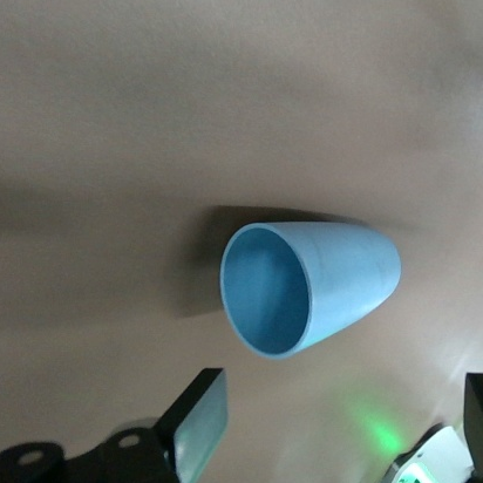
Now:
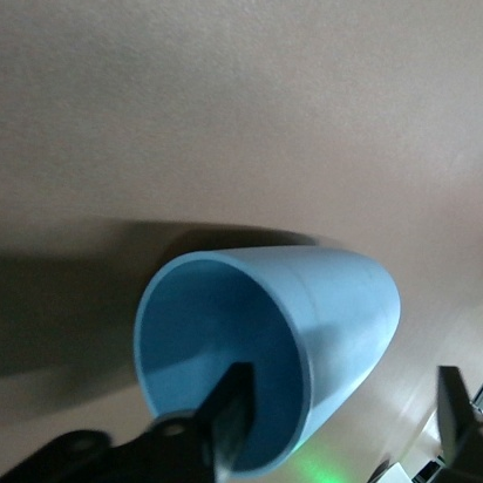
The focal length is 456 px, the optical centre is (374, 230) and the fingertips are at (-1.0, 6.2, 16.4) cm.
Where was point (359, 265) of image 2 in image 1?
[364, 235]
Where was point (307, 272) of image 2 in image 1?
[322, 240]
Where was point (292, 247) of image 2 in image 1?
[316, 223]
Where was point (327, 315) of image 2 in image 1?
[330, 271]
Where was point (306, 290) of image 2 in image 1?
[318, 250]
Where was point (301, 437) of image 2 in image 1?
[305, 340]
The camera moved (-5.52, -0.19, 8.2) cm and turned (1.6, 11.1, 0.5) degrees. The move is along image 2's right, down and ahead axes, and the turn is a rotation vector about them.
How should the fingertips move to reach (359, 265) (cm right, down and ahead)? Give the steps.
Match in image 1: (364, 235)
Lens distortion: small
Corrected for the turn = (364, 235) rotated by (-1.6, -11.1, -0.5) degrees = (274, 249)
Parallax in x = 274 - 359 = -85 px
Pixels from centre = 274 - 374 = -100 px
Depth = (focal length × move right - pixels from centre × move ahead) / parallax = (456 × (-5.52) - (-100) × 8.2) / (-85) = (-2517.12 - (-820)) / (-85) = -1697.12 / (-85) = 20.0 cm
Right of the camera = (x - centre x) × depth / focal length = (359 - 374) × 20.0 / 456 = -0.7 cm
Down from the camera = (y - centre y) × depth / focal length = (265 - 230) × 20.0 / 456 = 1.5 cm
From the fingertips = (right, down, depth) - fingertips = (-0.7, 1.5, 20.0) - (-1.0, 6.2, 16.4) = (0.3, -4.7, 3.6) cm
Would closing now pinch that exact spot? no
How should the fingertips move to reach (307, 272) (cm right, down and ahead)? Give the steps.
Match in image 1: (322, 240)
Lens distortion: small
Corrected for the turn = (322, 240) rotated by (-1.6, -11.1, -0.5) degrees = (229, 254)
Parallax in x = 229 - 307 = -78 px
Pixels from centre = 229 - 374 = -145 px
Depth = (focal length × move right - pixels from centre × move ahead) / parallax = (456 × (-5.52) - (-145) × 8.2) / (-78) = (-2517.12 - (-1189)) / (-78) = -1328.12 / (-78) = 17.0 cm
Right of the camera = (x - centre x) × depth / focal length = (307 - 374) × 17.0 / 456 = -2.5 cm
Down from the camera = (y - centre y) × depth / focal length = (272 - 230) × 17.0 / 456 = 1.6 cm
From the fingertips = (right, down, depth) - fingertips = (-2.5, 1.6, 17.0) - (-1.0, 6.2, 16.4) = (-1.5, -4.6, 0.6) cm
Would closing now pinch that exact spot? no
